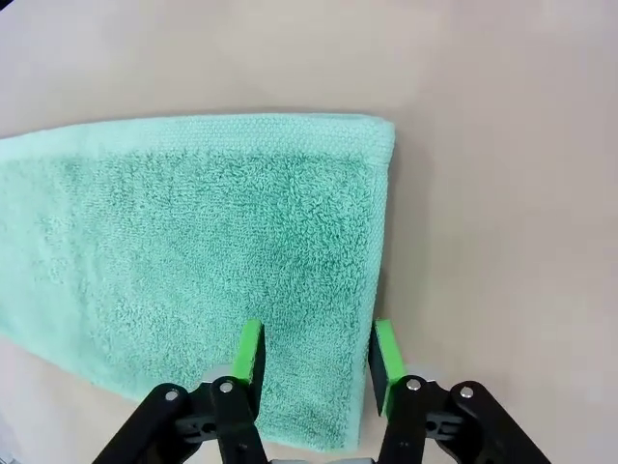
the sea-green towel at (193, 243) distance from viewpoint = 6 in
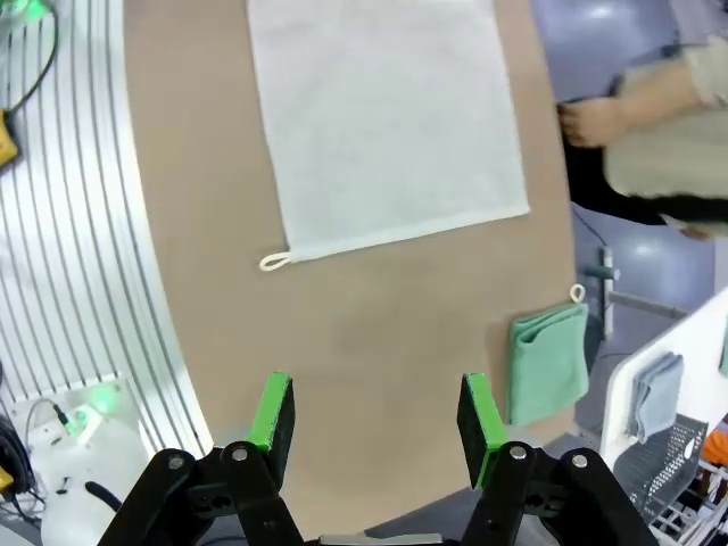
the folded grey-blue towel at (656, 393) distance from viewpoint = 29 in
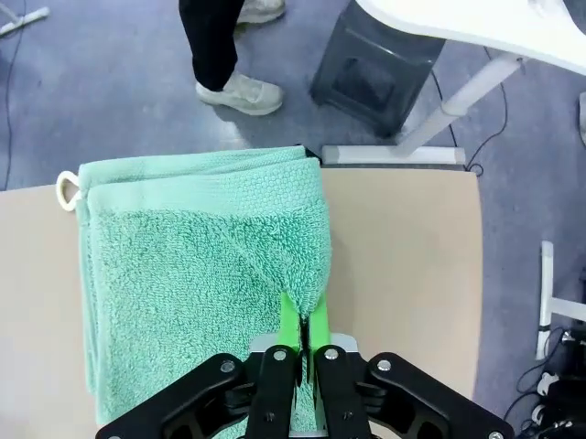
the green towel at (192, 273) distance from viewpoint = 6 in
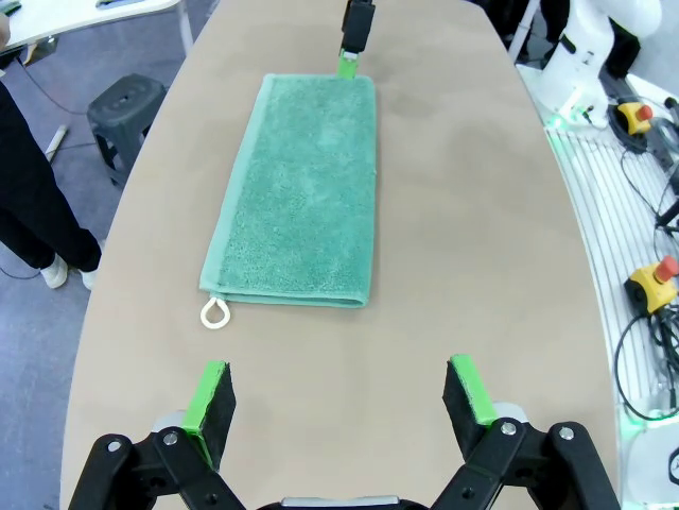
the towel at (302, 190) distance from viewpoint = 17 in
